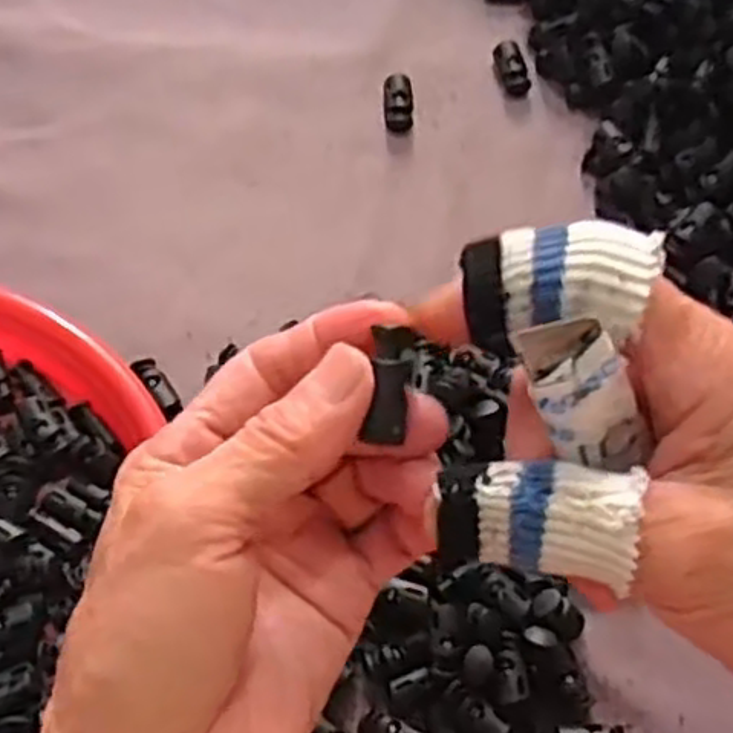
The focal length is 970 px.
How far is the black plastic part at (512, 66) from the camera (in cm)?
48.6
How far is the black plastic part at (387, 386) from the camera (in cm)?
22.2
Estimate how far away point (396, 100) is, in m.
0.471
